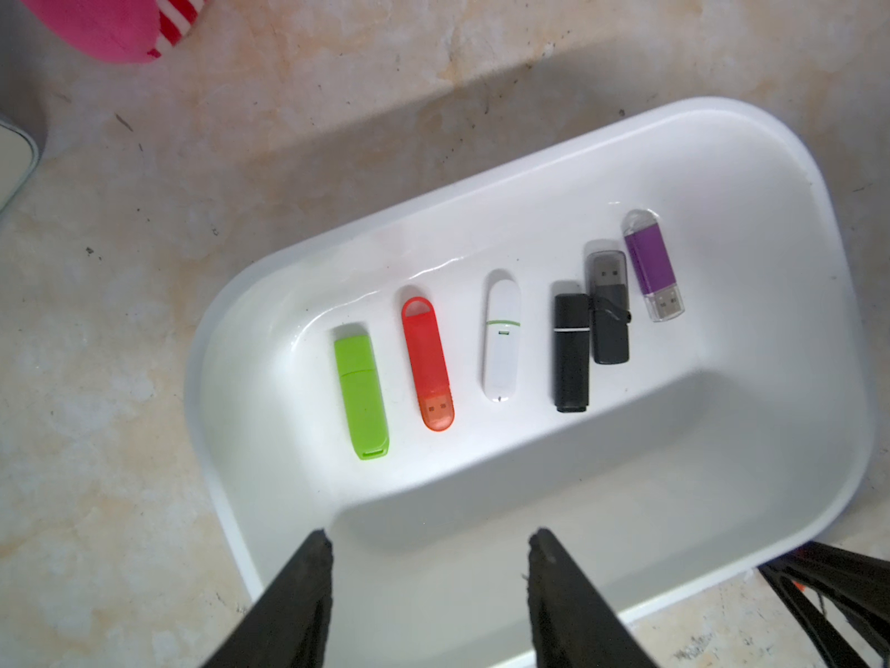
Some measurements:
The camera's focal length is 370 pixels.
<question>How far off are the gripper fingertips from the orange-red at (428, 362), in centimetres?</question>
<answer>10.0 cm</answer>
